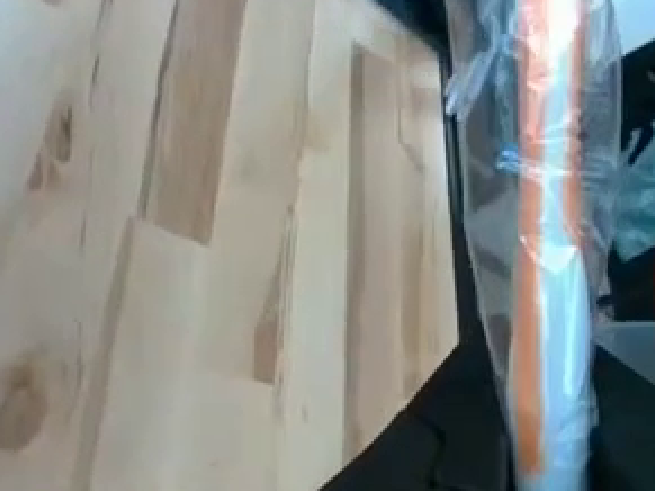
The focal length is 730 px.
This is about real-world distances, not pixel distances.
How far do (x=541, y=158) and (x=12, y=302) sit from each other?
0.286 meters

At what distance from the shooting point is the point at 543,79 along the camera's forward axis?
0.246 feet

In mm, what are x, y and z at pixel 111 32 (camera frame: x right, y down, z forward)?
(-112, -113, 408)

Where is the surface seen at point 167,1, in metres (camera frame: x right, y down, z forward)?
(-0.091, -0.143, 0.444)

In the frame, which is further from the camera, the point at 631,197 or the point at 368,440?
the point at 631,197

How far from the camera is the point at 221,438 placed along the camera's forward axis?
34.9 cm

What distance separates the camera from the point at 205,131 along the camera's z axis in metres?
0.421

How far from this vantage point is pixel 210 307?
375 mm

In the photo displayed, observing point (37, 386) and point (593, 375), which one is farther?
point (37, 386)

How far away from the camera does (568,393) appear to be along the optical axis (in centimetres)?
6.9

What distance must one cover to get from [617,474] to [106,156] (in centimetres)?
34.6

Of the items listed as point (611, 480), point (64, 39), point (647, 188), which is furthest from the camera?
point (647, 188)

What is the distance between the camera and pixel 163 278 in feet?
1.197

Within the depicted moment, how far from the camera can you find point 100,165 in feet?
1.213

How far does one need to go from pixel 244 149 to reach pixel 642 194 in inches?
86.97

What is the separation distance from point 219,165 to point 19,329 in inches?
5.62

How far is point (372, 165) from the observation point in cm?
50.3

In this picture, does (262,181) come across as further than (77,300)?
Yes

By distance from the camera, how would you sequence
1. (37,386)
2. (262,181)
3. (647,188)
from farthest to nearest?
(647,188) → (262,181) → (37,386)

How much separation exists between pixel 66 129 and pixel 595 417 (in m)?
0.340

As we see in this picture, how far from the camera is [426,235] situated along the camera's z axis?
50.7 cm

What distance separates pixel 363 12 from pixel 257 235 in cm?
25.0

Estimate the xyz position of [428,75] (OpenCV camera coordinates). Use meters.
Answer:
(0.085, -0.141, 0.598)
